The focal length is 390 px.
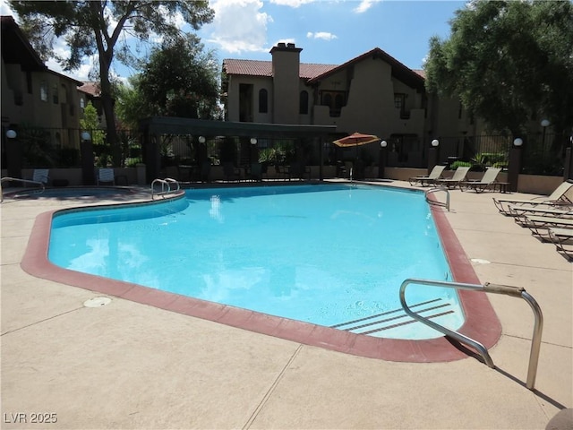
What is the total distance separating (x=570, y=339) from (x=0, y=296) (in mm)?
5387

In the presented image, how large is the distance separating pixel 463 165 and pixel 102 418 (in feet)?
70.8

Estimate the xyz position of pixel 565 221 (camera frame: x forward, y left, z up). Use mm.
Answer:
(7660, -5431, -131)

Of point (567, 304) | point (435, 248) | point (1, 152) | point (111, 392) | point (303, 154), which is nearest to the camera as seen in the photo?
point (111, 392)

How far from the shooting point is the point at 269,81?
26.9 metres

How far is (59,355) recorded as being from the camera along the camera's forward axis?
9.46 ft

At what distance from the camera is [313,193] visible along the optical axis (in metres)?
18.0

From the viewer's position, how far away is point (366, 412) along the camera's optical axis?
2275mm

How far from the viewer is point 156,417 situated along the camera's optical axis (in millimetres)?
2211

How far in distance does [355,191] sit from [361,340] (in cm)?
1601

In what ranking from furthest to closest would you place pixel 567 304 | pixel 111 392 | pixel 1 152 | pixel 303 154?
pixel 303 154 → pixel 1 152 → pixel 567 304 → pixel 111 392

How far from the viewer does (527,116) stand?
20.6 meters

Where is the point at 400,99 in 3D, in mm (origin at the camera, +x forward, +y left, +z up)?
(29406, -8534, 8601)

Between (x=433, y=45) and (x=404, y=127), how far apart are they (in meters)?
6.55

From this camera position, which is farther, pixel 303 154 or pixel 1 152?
pixel 303 154

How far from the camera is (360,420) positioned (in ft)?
7.23

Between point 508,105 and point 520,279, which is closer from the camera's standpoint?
point 520,279

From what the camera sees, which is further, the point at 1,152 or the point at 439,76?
the point at 439,76

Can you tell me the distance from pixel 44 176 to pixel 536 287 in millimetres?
16993

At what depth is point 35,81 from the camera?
22.2 metres

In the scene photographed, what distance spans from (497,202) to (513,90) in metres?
10.1

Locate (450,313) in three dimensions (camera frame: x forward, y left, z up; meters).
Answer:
(4.64, -1.94, -1.17)

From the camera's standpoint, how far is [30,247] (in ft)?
19.6
